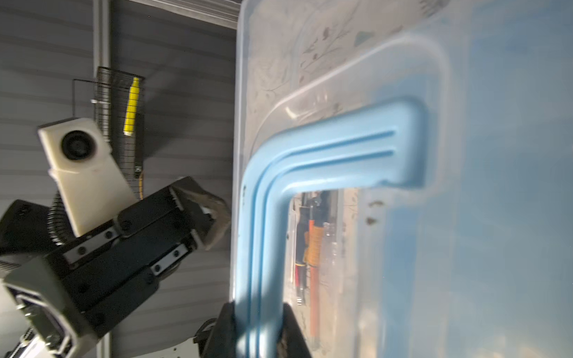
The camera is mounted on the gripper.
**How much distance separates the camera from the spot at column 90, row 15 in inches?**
21.0 inches

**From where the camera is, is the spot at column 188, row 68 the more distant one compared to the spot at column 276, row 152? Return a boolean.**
true

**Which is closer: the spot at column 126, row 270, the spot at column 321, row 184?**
the spot at column 321, row 184

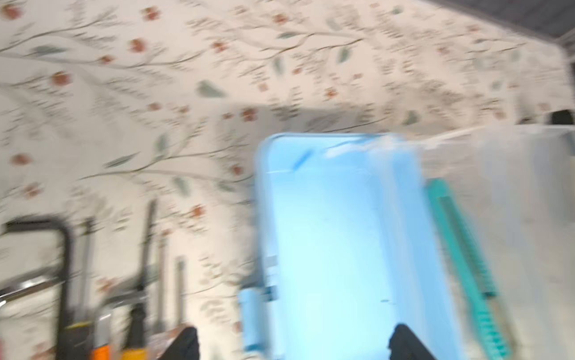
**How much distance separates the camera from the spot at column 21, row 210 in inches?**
9.4 inches

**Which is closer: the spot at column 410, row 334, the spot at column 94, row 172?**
the spot at column 410, row 334

